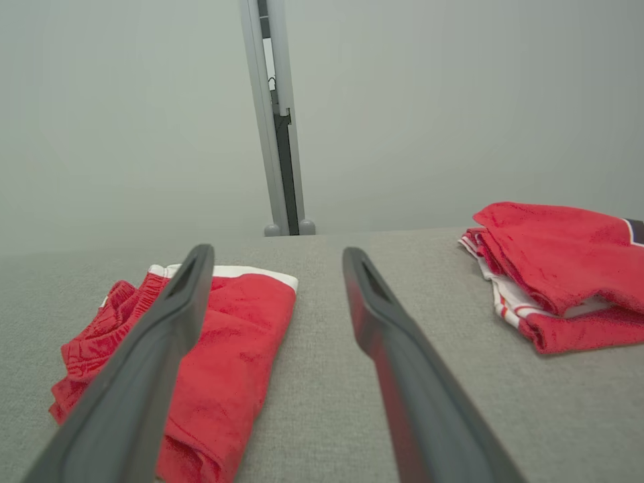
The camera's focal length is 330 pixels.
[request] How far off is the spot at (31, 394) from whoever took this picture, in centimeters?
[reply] By my estimate, the spot at (31, 394) is 21.0 centimetres from the camera.
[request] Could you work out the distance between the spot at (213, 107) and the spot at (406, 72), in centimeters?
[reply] The straight-line distance between the spot at (213, 107) and the spot at (406, 72) is 40.7 centimetres.
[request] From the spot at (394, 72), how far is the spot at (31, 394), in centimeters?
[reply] The Euclidean distance from the spot at (394, 72) to the spot at (31, 394) measures 75.7 centimetres.
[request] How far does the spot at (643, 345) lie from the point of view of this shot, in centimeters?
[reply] The spot at (643, 345) has a depth from the camera of 24.8 centimetres.
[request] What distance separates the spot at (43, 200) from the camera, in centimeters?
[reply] The depth at the spot at (43, 200) is 80.6 centimetres.
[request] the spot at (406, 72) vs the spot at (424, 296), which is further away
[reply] In terms of distance to the camera, between the spot at (406, 72) and the spot at (424, 296) the larger belongs to the spot at (406, 72).
